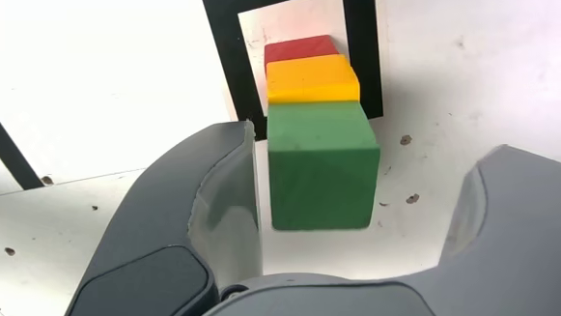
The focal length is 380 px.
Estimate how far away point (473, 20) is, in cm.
22.0
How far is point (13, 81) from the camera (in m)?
0.254
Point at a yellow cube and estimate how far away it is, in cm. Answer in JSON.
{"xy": [315, 79], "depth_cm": 16.9}
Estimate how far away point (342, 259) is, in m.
0.335
